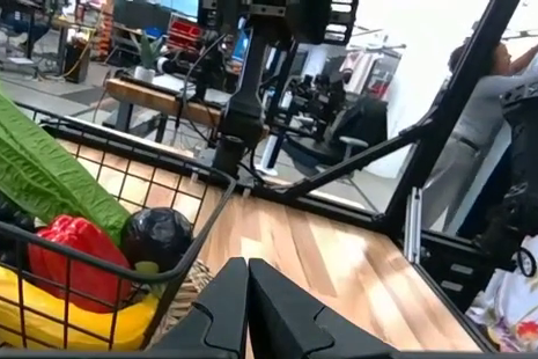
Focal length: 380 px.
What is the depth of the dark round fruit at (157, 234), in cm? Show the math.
Real span ≈ 4.8 cm
Opposite edges: (155, 263), (159, 207)
Span in the image = √((159 - 155)² + (263 - 207)²) = 56 px
Depth = focal length × real span / span in the image = 380 × 4.8 / 56 = 32.6 cm
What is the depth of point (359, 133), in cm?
318.2
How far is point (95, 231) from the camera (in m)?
0.298
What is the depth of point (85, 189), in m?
0.344
